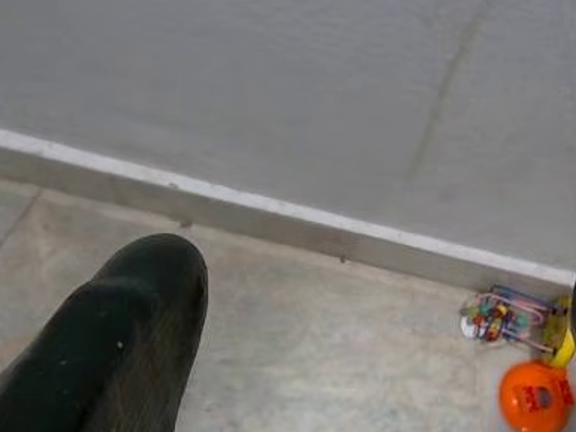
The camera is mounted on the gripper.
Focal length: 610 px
floor (x, y): [313, 401]
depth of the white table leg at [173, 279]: White table leg not found
the surface at [349, 3] depth from viewpoint: 0.42 m
